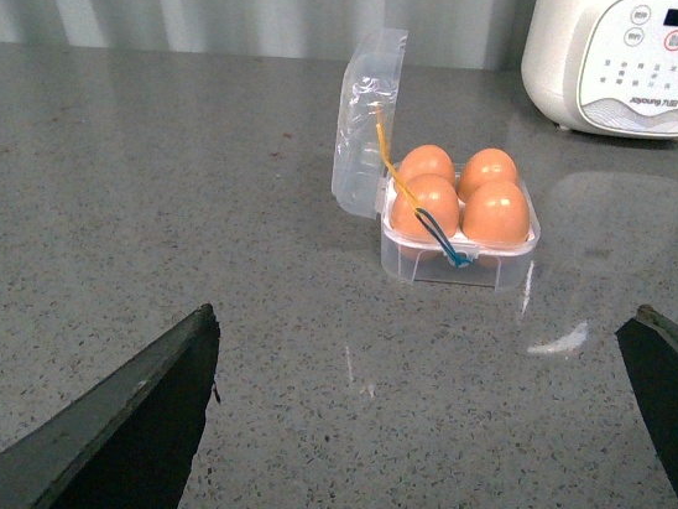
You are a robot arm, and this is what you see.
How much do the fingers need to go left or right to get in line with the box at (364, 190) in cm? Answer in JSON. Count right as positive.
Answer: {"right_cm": -1.5}
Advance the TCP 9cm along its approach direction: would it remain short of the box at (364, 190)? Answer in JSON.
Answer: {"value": true}
